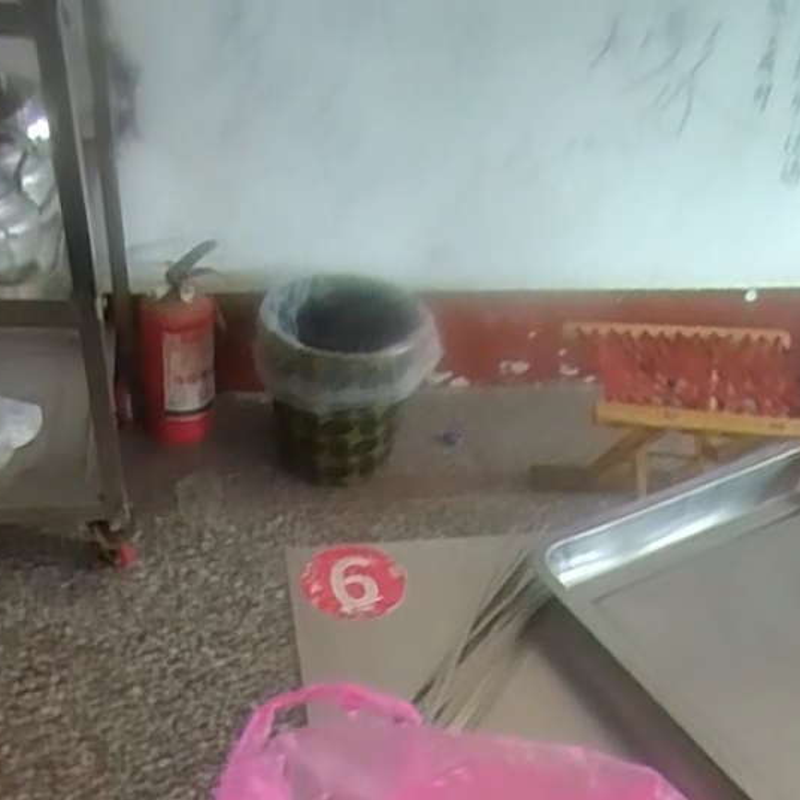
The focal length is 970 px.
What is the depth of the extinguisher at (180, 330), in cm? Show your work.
Endpoints: (180, 257), (187, 444)
True span ~ 29.5 cm
Span in the image = sqrt((187 - 180)**2 + (444 - 257)**2) = 187 px
Distance = focal length * true span / span in the image = 970 * 29.5 / 187 = 153.0 cm
